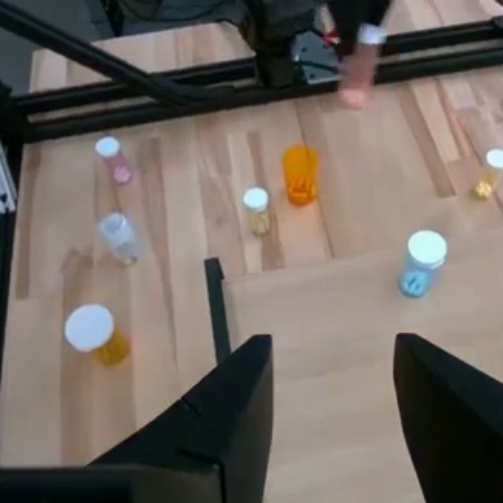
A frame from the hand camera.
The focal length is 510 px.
- If this photo were rotated 90 degrees clockwise, would the white cap located at <88, 330> end up nearer the bottom or top?
- Top.
- After a horizontal flip of this frame, like a selfie preview, where would the white cap located at <88, 330> appear: left or right?
- Right.
